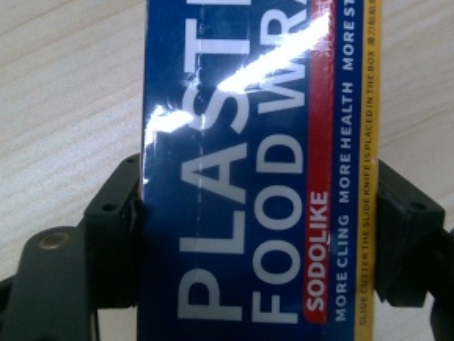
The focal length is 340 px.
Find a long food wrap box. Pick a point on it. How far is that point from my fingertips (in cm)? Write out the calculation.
Where the fingertips would meet: pixel (244, 176), depth ≈ 11.4 cm
Long food wrap box: pixel (263, 76), depth ≈ 6.5 cm
Ahead = object depth - fingertip depth = 6.5 - 11.4 = -4.9 cm
Right of the fingertips ≈ -0.1 cm
Down from the fingertips ≈ -2.2 cm
Total distance = √(ahead² + right² + down²) = √((-4.9)² + (-0.1)² + (-2.2)²) = 5.4 cm
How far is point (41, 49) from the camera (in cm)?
12.0
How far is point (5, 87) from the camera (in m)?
0.120
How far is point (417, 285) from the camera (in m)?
0.066
